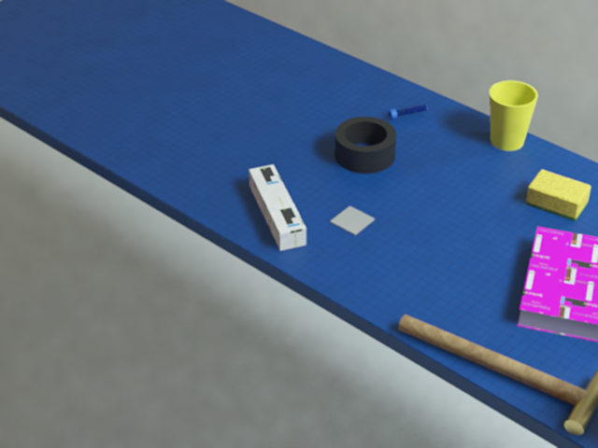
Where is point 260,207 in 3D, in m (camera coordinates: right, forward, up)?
(-0.065, 1.894, 0.027)

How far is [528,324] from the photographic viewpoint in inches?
65.77

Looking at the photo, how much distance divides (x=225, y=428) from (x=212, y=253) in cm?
64.3

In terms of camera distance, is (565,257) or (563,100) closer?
(565,257)

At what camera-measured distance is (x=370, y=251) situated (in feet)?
5.936

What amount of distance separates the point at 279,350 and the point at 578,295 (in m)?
1.321

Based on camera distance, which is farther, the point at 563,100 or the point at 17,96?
the point at 563,100

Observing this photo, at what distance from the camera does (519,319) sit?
1685 millimetres

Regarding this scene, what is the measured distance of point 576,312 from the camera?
5.409 ft

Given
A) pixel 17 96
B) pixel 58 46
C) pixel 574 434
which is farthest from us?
pixel 58 46

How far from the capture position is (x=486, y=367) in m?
1.608

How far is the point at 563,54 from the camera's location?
7.576 feet

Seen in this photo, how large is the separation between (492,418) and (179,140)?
44.72 inches

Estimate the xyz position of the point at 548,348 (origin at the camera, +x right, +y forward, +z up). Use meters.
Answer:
(0.363, 1.640, -0.181)

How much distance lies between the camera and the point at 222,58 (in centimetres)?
227.0

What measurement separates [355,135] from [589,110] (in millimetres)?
593

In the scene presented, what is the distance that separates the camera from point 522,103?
6.620 ft
